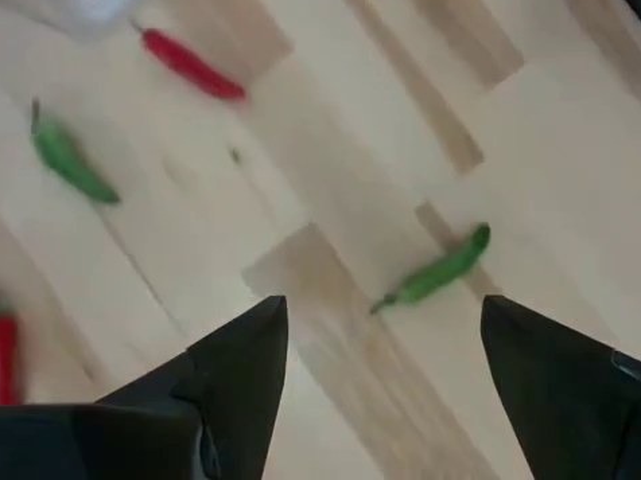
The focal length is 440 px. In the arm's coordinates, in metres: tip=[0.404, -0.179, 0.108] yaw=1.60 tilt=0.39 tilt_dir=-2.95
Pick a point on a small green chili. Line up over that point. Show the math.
Small green chili: pixel (434, 270)
Spot straight below the gripper: (380, 288)
Gap right in the image ≈ 0.025 m
Gap up in the image ≈ 0.008 m
Image right, in the arm's axes = (cos(yaw), sin(yaw)) = (cos(1.60), sin(1.60)) = (-0.029, 1.000)
Image up, in the arm's axes = (-sin(yaw), cos(yaw)) = (-1.000, -0.029)
Move = gap right · image right + gap up · image up = 0.025 · (-0.029, 1.000) + 0.008 · (-1.000, -0.029) = (-0.009, 0.025) m
Target = tip + move = (0.404, -0.179) + (-0.009, 0.025) = (0.395, -0.154) m
Distance to move = √((-0.009)² + 0.025²) = 0.027 m
Already lined up (within 0.02 m)? 0.027 ≥ 0.02, so no
